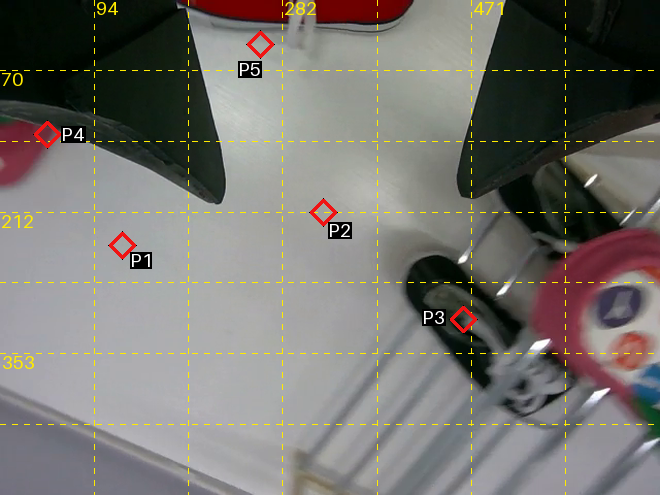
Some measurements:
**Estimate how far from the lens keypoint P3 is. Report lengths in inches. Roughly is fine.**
Around 15 inches

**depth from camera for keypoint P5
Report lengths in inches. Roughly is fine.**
Around 15 inches

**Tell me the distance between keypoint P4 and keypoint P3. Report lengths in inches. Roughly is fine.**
Around 17 inches

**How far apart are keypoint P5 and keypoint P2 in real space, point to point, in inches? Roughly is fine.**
Around 7 inches

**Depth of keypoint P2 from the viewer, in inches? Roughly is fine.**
Around 16 inches

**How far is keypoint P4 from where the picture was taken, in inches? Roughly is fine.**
Around 15 inches

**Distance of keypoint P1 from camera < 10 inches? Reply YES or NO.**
NO

